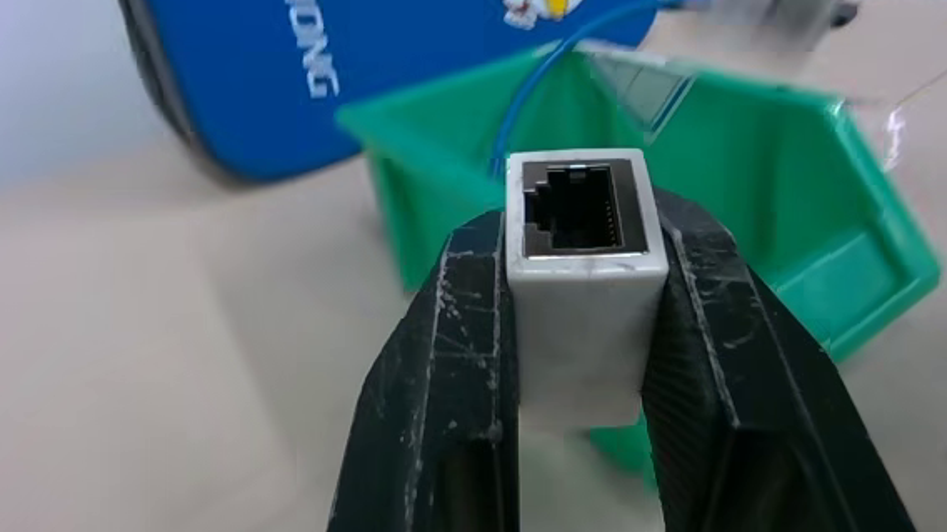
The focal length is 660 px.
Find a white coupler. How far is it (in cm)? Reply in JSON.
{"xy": [582, 260], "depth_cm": 7.3}
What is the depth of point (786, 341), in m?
0.064
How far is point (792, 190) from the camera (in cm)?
20.5
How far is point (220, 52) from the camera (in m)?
0.333
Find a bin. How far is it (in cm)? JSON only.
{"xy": [777, 202], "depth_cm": 21.1}
